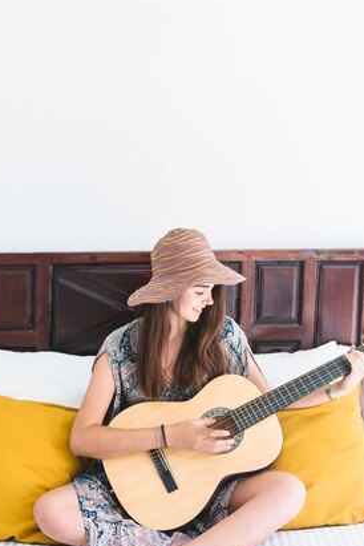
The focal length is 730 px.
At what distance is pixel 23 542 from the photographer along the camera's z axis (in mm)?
1656

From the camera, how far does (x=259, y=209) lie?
85.9 inches

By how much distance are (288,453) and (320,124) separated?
0.96 meters

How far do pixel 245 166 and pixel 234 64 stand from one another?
0.98 ft

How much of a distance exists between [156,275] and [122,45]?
2.40 feet

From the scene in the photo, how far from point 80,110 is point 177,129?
29 cm

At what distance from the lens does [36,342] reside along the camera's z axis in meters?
2.11

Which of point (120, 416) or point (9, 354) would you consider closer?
point (120, 416)

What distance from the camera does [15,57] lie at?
6.62ft

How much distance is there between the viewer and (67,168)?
2.09 m

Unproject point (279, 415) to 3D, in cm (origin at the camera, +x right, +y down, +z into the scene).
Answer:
(24, 35, 186)

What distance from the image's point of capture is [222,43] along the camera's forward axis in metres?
2.08

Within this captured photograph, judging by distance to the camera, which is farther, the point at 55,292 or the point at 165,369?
the point at 55,292

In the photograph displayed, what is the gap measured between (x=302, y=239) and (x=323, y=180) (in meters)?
0.19

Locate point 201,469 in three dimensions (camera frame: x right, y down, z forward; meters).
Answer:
(0.04, 0.43, 1.67)

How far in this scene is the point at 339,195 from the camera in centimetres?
222

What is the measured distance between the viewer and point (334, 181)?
7.24ft

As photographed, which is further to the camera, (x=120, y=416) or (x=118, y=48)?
(x=118, y=48)

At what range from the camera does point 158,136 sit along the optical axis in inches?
82.8

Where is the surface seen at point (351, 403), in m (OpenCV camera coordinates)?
(0.43, 0.33, 1.92)

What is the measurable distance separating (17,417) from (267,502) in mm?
616
